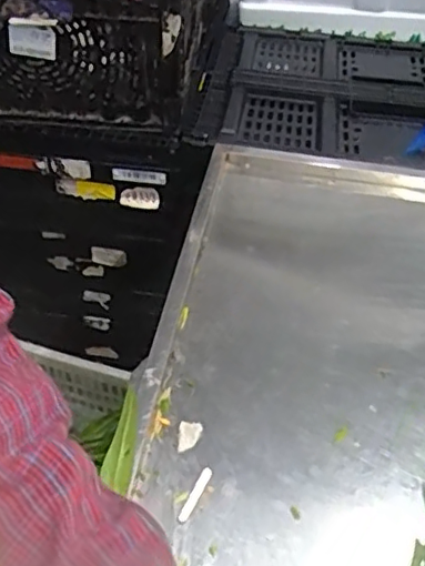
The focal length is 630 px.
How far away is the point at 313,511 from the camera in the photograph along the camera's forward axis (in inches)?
21.34

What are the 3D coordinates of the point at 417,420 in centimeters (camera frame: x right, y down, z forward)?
(19.0, 12.5, 60.6)

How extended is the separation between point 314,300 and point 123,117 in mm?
386

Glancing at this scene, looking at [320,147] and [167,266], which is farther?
[167,266]

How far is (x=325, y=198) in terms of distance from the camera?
33.28 inches

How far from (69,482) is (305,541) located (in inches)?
9.59

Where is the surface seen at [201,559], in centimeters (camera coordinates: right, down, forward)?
(-0.9, 21.1, 51.5)

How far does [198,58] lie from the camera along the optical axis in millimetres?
1048

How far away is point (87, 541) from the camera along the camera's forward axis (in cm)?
35.2

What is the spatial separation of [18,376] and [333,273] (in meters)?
0.475

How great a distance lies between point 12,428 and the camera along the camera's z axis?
14.28 inches

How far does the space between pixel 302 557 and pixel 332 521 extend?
1.51 inches

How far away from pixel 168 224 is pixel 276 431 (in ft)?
1.507

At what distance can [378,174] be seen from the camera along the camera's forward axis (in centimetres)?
84.3

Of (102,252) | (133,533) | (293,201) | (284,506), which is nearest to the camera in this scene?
(133,533)

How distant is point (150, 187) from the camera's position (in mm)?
936

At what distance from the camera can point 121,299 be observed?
1.158 meters

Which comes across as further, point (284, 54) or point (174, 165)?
point (284, 54)

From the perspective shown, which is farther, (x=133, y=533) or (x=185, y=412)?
(x=185, y=412)

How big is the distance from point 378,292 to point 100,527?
470mm

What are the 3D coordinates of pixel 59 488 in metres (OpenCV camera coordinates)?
(-0.083, 0.110, 0.358)

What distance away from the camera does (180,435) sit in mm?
581

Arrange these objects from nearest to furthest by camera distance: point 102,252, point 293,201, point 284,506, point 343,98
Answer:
1. point 284,506
2. point 293,201
3. point 343,98
4. point 102,252
